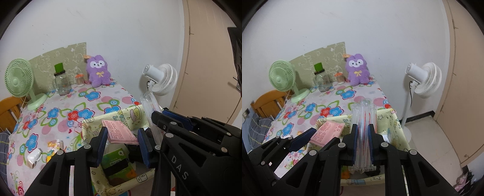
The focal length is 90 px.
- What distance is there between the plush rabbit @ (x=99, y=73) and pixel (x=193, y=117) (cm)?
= 51.3
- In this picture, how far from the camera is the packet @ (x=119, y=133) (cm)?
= 12.2
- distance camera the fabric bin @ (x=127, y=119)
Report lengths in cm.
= 23.1
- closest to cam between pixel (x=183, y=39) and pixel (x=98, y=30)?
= pixel (x=98, y=30)
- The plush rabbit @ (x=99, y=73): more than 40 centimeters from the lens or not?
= Yes.
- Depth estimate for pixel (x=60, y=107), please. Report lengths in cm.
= 37.8
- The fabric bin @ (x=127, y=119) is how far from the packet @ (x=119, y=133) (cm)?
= 11.0
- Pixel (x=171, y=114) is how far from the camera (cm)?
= 12.1
